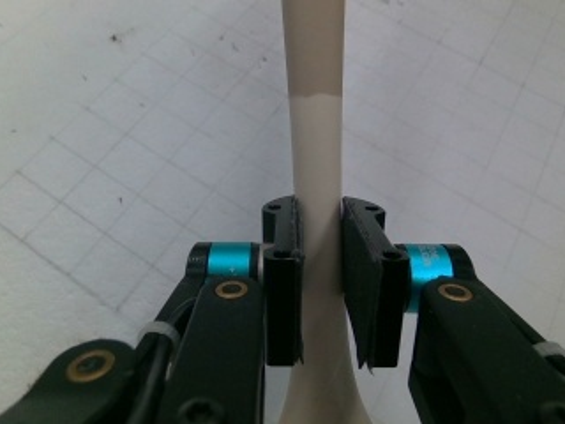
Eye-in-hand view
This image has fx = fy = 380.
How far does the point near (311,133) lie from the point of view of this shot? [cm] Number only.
9.3

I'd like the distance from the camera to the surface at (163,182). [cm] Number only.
16.1

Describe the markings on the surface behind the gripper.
Thin, faint grey lines cross it to form a grid.

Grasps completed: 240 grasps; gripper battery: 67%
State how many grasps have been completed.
240 grasps

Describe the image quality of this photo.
Slightly soft and grainy

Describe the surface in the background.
It is a pale whitish-grey surface with a few small dark specks on it.

